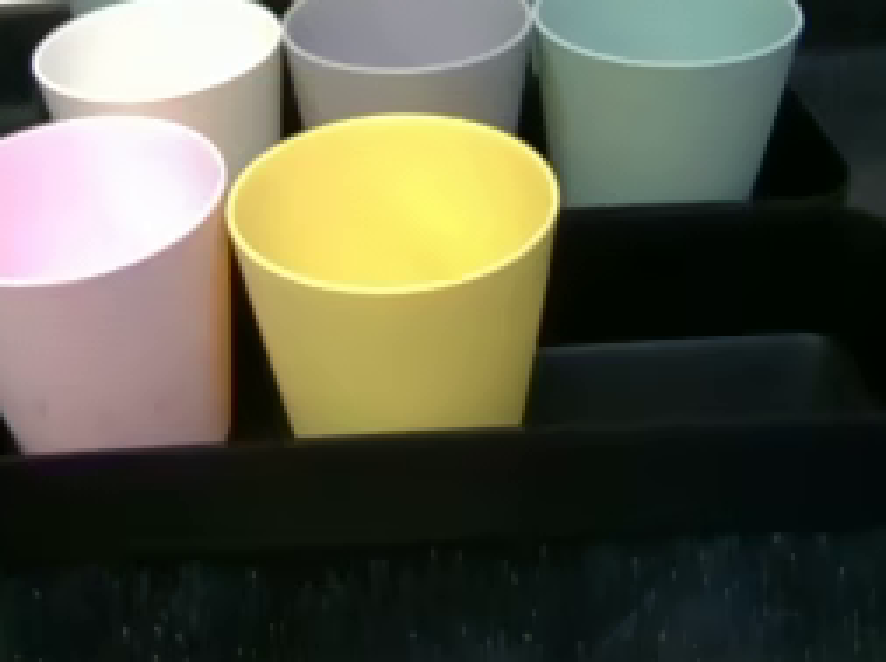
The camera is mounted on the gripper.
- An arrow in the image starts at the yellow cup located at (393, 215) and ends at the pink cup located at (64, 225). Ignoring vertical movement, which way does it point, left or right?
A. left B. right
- A
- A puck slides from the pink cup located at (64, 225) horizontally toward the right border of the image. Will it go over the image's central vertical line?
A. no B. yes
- B
